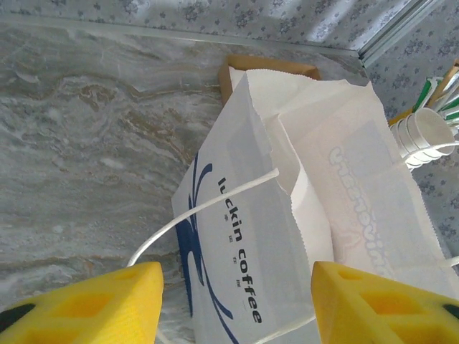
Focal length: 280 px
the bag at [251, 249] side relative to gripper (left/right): Right.
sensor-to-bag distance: 20.2 cm.
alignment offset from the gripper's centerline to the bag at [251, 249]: Right: 1.1 cm, down: 6.5 cm.
